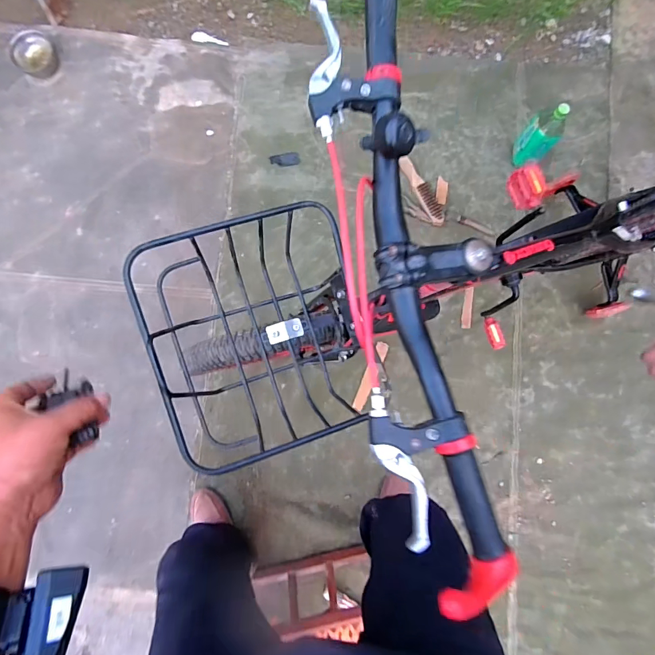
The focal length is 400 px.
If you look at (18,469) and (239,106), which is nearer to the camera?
(18,469)

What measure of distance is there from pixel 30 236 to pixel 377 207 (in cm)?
122.0

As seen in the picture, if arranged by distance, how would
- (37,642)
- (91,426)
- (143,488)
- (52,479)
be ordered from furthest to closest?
(143,488) > (91,426) > (52,479) > (37,642)

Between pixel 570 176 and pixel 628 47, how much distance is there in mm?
538

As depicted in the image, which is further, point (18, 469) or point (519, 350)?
point (519, 350)

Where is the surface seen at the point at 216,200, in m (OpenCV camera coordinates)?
(-0.333, -0.376, 1.207)

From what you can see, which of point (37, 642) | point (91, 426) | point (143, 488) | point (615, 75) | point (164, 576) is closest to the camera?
point (37, 642)

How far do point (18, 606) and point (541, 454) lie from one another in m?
1.185

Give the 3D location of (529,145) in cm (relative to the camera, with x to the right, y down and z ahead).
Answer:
(56.7, -50.6, 112.3)

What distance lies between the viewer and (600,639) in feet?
3.433

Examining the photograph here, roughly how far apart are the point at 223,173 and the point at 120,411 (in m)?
0.754

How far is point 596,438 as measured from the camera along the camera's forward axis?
1.168 m

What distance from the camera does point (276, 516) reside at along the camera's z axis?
1.094 m

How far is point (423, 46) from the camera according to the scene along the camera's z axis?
49.39 inches

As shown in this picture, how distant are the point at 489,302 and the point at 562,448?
1.760 feet

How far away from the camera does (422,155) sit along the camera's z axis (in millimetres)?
1195

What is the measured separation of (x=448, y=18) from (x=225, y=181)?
2.792 feet

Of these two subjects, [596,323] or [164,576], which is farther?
[596,323]

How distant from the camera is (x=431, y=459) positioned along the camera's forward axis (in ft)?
3.606

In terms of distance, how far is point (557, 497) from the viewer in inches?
44.09

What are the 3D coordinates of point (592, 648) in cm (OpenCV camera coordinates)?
(71.6, 87.2, 104.9)

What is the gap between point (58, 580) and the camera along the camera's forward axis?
11.69 inches

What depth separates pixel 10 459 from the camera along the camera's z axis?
1.004ft
